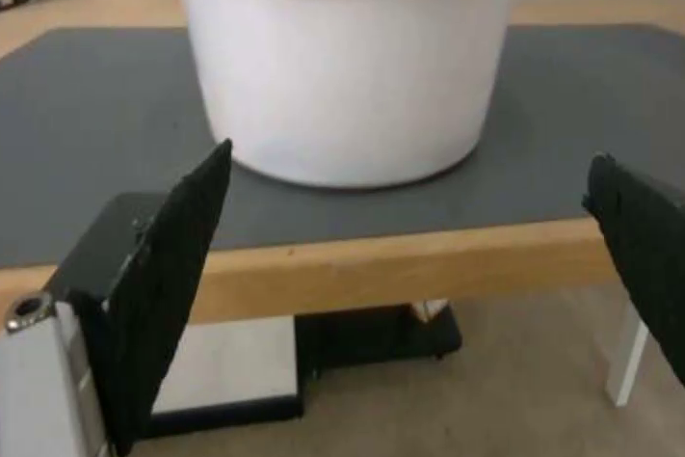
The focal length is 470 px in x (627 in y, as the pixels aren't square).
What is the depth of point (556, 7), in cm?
76.4
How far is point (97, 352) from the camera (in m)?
0.078
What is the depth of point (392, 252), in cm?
24.1
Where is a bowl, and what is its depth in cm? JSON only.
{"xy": [344, 53], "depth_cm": 24.1}
